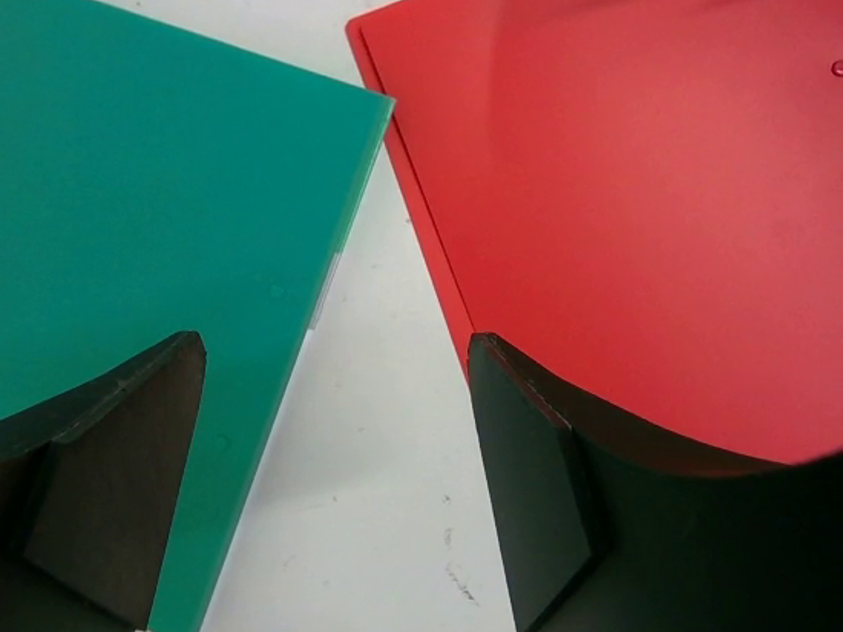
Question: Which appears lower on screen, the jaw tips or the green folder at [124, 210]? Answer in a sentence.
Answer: In the picture, the jaw tips appear lower than the green folder at [124, 210].

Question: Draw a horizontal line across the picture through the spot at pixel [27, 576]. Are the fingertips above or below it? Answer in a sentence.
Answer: In the picture, the fingertips are above the spot at pixel [27, 576].

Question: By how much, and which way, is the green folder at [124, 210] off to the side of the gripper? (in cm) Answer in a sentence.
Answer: The left/right displacement of the green folder at [124, 210] relative to the tool tip is 11.9 centimeters to the left.

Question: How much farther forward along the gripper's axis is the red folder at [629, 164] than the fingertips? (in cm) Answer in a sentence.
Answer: Ignoring sideways offset, the red folder at [629, 164] is ahead of the fingertips along the gripper's pointing direction by 15.7 centimeters.

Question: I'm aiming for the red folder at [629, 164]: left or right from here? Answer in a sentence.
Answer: To center on the red folder at [629, 164], the arm must translate right.

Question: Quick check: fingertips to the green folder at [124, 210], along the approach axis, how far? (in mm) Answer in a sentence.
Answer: Along the tool axis, the green folder at [124, 210] sits beyond the tool tip by 151 millimeters.

